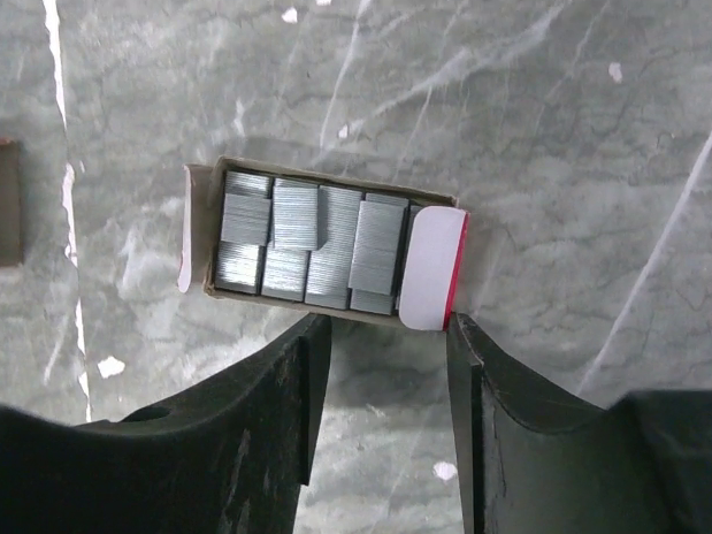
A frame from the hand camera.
The range from the camera to the spot at <659, 241> is 13.9 cm.
The range from the camera to the spot at <476, 267> is 14.7 cm.
The range from the camera to the spot at <272, 513> is 8.9 cm.
The range from the camera to the spot at <10, 280> is 16.7 cm.
